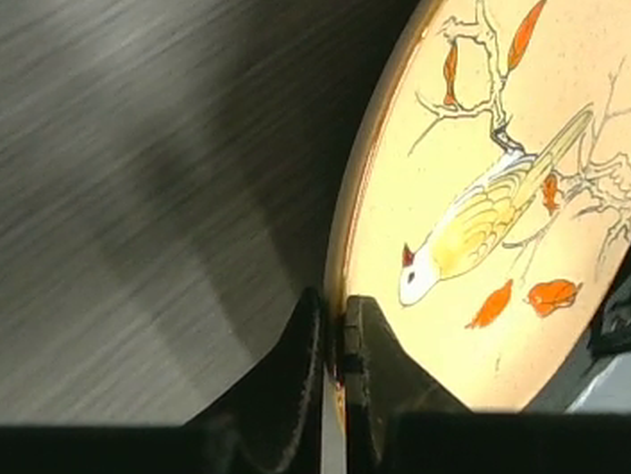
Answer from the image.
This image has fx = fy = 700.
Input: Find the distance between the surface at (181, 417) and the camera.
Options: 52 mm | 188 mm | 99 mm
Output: 188 mm
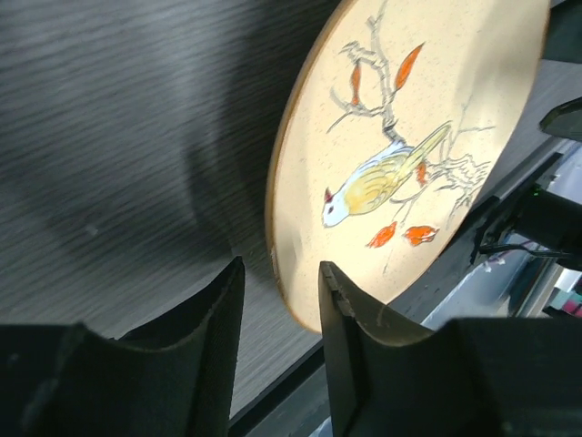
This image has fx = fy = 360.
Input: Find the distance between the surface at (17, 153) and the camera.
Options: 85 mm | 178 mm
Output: 85 mm
